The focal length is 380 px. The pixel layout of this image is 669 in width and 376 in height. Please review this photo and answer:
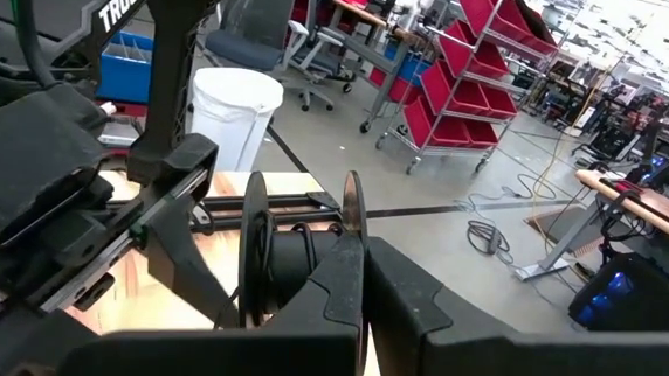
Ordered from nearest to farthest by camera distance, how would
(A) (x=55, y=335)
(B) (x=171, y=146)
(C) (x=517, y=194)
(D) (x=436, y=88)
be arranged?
(A) (x=55, y=335)
(B) (x=171, y=146)
(D) (x=436, y=88)
(C) (x=517, y=194)

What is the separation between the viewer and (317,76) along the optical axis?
145.33 inches

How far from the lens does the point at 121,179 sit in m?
0.675

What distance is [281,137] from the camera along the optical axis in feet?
9.786

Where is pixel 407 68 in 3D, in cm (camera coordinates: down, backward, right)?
(-110.2, -347.3, 67.2)

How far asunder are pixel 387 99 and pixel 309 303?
12.288 feet

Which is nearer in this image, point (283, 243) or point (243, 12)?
point (283, 243)

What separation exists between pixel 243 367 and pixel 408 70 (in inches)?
144.63

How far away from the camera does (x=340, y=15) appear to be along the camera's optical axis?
4.003 m

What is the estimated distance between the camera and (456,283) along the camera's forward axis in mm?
2223

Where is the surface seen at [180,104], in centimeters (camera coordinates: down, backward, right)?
(-10.9, -48.8, -20.1)

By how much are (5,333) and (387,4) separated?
13.505 feet

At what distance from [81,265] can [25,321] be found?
2.8 centimetres

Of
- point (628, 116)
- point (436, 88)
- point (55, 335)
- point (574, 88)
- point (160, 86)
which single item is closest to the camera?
point (55, 335)

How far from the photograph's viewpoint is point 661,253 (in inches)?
81.64

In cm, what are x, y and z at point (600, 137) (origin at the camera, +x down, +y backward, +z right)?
(-70.8, -526.5, 370.2)

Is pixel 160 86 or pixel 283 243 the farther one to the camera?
pixel 160 86

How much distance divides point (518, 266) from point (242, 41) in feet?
8.429

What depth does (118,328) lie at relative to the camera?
0.456m

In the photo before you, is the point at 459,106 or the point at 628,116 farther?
the point at 628,116

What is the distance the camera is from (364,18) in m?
3.713

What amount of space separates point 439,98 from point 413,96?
0.372m

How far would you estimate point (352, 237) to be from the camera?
4.04 inches
